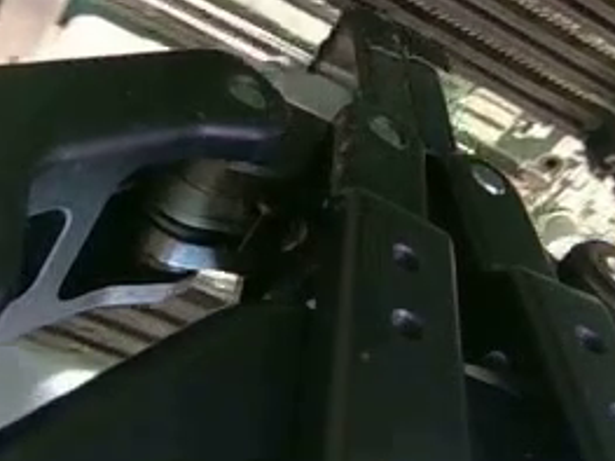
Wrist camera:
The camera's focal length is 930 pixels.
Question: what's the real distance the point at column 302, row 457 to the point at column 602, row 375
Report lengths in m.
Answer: 0.033m

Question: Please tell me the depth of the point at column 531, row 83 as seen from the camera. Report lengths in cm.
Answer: 17.0cm

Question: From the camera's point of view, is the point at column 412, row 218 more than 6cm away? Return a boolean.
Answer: true

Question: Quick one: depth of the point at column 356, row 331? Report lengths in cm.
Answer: 7.9cm

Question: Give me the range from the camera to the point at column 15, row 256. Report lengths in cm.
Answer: 7.3cm

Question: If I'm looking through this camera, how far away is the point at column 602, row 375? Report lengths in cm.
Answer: 8.8cm

